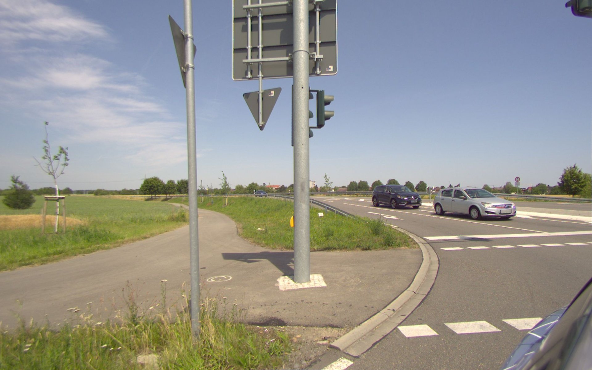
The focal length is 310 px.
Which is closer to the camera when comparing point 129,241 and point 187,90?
point 187,90

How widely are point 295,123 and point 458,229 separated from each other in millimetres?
8345

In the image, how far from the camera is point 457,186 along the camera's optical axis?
15.5 m

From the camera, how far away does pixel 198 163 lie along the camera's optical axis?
9.21ft

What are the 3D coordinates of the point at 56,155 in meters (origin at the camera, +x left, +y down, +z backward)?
(10.54, -1.11, -13.69)

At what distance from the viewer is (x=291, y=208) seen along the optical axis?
79.7ft

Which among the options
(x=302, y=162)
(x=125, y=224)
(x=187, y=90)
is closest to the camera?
(x=187, y=90)

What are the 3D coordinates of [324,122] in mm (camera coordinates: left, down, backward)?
(-558, -976, -5232)

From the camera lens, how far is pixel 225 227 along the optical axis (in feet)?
53.8

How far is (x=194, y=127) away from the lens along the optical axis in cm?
281

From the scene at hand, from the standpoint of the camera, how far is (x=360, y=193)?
47.1 meters

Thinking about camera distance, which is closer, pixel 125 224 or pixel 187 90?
pixel 187 90

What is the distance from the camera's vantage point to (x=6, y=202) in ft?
196

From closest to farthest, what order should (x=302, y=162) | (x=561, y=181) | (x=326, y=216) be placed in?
(x=302, y=162), (x=326, y=216), (x=561, y=181)

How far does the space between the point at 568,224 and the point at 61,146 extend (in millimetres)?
21220

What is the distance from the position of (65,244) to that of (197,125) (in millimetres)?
9303

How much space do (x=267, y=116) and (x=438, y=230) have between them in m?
7.69

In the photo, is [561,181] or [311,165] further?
[561,181]

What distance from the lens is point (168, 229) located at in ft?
49.2

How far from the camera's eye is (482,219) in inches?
539

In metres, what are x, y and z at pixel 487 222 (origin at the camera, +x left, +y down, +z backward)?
(-8.08, 1.62, -12.67)

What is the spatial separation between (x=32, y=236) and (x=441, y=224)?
53.6 feet

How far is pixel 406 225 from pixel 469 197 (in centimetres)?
439
